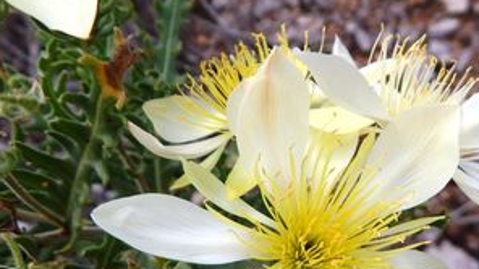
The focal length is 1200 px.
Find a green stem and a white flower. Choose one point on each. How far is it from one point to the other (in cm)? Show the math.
Green stem: pixel (84, 169), depth ≈ 25.1 cm
White flower: pixel (437, 91), depth ≈ 25.0 cm
Offset across the image ≈ 7.5 cm
Depth offset = 25.1 - 25.0 = 0.1 cm
Total distance = √(offset across the image² + depth offset²) = √(7.5² + 0.1²) = 7.5 cm
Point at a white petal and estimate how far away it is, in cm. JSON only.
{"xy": [172, 229], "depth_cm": 21.2}
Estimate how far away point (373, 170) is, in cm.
22.4
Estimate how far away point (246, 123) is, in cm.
21.2
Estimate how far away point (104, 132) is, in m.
0.241
